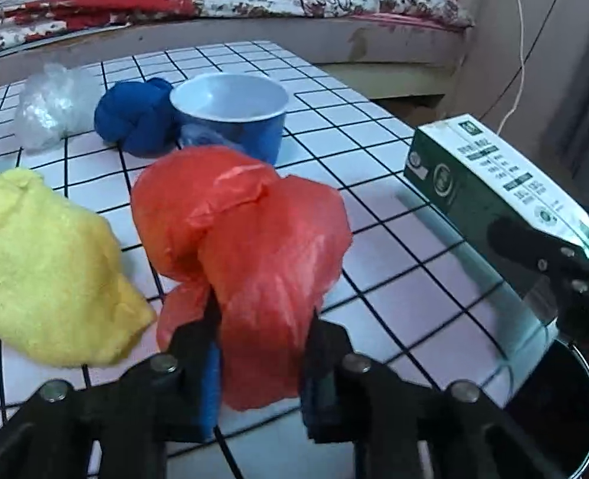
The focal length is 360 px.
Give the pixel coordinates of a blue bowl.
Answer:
(231, 117)

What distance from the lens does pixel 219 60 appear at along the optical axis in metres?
0.416

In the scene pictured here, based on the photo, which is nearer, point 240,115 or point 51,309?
point 51,309

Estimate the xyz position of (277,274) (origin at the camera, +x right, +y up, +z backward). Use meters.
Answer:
(-0.004, -0.009, -0.092)

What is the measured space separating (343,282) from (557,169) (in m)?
0.943

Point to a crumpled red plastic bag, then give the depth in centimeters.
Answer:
(252, 238), 9.8 centimeters

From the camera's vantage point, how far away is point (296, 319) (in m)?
0.091

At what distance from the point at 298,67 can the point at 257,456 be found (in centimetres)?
42.0

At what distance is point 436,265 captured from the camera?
201 mm

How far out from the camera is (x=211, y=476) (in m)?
0.110

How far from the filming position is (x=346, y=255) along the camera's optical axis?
7.89 inches

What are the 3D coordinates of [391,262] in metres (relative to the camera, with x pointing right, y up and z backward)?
(0.055, -0.014, -0.200)

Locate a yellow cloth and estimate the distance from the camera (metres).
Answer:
[33,268], 0.118 metres

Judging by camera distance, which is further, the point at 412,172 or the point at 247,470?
the point at 412,172

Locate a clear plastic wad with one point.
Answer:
(51, 105)

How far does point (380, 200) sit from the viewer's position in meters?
0.239

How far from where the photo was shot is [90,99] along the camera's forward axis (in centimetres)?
25.1

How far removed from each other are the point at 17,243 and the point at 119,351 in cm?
6.4

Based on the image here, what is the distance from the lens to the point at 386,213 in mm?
230

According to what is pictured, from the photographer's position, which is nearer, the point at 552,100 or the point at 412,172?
the point at 412,172

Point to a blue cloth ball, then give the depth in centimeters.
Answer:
[134, 117], 22.3 centimeters

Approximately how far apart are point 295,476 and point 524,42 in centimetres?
106.9
